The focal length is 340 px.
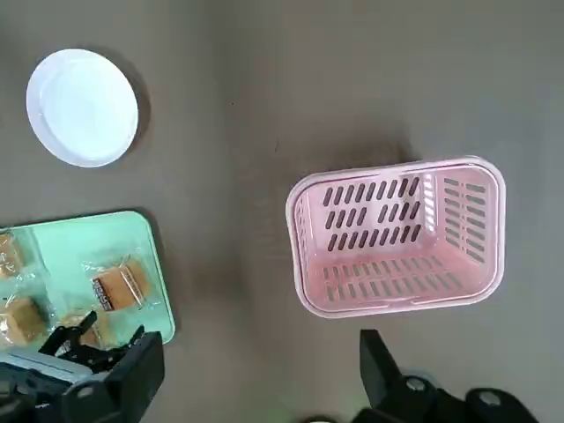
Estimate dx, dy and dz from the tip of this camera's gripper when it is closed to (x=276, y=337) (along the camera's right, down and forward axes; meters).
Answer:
(-0.004, 0.182, 0.494)

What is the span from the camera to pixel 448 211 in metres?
0.55

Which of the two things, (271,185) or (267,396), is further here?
(267,396)

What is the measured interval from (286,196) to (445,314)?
364mm

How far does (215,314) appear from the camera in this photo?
645mm

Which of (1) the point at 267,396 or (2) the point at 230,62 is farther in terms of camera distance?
(1) the point at 267,396

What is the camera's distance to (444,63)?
52.6 centimetres

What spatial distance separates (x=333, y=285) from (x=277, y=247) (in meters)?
0.13

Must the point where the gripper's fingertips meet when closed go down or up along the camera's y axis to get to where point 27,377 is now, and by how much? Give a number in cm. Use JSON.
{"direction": "down", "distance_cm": 14.0}

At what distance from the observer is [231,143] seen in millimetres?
570

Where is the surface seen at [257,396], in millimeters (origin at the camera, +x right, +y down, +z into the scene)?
(-51, 368, 681)

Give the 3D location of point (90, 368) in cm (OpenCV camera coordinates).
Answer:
(-23.7, 19.2, 41.6)

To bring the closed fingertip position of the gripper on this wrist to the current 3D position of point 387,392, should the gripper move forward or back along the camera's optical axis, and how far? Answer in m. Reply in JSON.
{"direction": "back", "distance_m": 0.058}

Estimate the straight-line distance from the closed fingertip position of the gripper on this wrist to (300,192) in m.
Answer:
0.29

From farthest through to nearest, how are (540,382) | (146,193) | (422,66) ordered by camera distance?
1. (540,382)
2. (146,193)
3. (422,66)

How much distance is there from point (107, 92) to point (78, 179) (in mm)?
160

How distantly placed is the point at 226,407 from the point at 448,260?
52.0 centimetres

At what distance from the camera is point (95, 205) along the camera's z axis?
606mm

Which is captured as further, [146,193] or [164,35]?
[146,193]

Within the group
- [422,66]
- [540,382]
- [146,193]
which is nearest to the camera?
[422,66]

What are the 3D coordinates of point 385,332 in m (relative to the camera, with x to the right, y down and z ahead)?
(0.192, 0.224, 0.637)

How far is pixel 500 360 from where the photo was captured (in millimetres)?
638

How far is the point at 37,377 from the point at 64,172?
13.53 inches

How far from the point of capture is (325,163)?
571 millimetres

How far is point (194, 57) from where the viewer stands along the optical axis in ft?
1.77

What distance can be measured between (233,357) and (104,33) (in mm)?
611

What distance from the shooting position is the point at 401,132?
1.815ft
